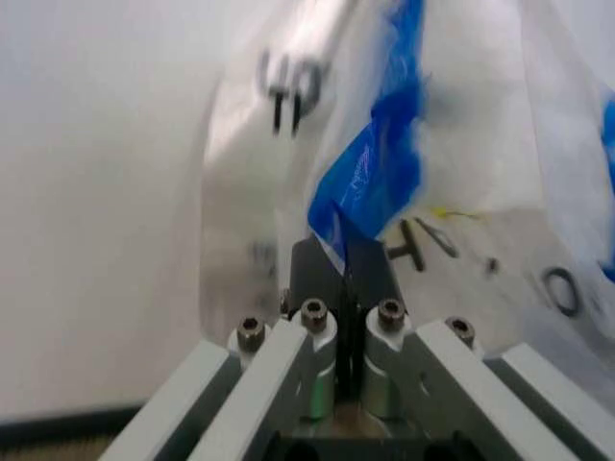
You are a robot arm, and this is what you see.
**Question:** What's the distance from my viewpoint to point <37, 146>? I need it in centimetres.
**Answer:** The depth is 29.1 cm.

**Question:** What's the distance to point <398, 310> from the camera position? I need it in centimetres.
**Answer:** It's about 8.7 cm away.

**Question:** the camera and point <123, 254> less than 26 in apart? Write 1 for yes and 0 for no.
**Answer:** 1

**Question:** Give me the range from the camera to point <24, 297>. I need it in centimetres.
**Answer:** Point <24, 297> sits about 35.5 cm away.

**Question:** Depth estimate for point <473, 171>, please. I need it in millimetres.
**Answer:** Roughly 393 mm from the viewpoint.

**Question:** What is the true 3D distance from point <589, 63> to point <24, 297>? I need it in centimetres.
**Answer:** Somewhere around 71.2 cm.

